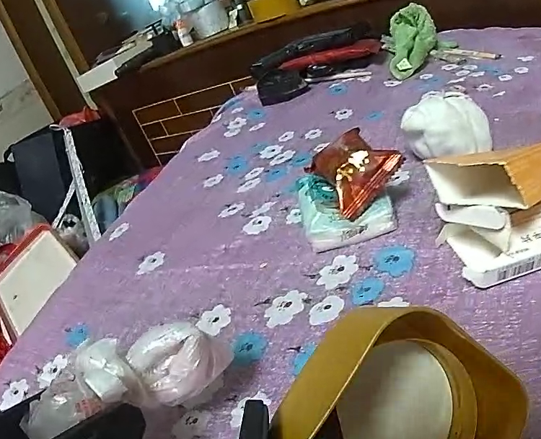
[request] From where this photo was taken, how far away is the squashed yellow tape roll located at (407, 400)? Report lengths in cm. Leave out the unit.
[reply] 12.2
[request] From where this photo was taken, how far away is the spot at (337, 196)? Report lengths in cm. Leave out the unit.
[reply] 29.2
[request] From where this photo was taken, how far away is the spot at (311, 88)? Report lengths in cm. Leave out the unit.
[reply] 60.3
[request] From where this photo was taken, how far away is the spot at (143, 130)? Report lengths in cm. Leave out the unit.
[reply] 127.9
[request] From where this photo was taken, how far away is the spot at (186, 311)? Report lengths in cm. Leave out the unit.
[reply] 27.2
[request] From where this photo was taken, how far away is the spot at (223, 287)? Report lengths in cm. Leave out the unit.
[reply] 28.0
